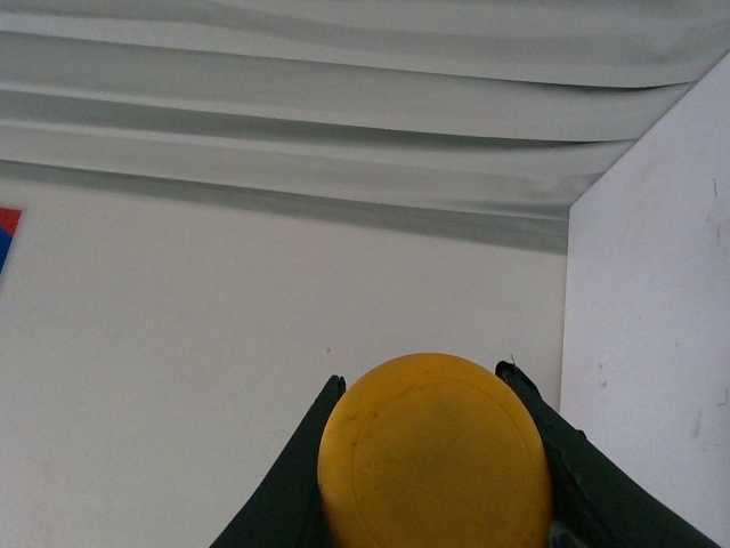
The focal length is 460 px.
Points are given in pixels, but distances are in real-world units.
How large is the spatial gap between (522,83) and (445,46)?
107 mm

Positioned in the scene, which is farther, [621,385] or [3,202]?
[3,202]

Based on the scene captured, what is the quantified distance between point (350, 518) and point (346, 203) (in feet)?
2.838

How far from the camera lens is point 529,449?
7.0 centimetres

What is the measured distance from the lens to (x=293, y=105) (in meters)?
0.570

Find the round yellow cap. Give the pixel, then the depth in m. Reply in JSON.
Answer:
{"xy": [434, 450], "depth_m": 0.069}

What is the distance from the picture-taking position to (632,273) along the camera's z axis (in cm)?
59.9

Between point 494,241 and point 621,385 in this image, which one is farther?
point 494,241

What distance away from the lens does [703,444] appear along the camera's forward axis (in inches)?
17.02

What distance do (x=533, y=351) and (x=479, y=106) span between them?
0.466 m

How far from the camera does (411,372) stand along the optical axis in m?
0.075

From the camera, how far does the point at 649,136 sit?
1.928 feet

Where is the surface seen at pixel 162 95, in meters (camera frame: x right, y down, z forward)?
(-0.259, -0.235, 0.574)

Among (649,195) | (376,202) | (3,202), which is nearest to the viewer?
(649,195)

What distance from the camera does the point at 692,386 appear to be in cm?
45.5

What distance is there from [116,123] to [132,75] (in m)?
0.153

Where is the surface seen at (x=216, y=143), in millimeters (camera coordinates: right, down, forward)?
(-228, -207, 688)

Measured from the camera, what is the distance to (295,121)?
0.615 m
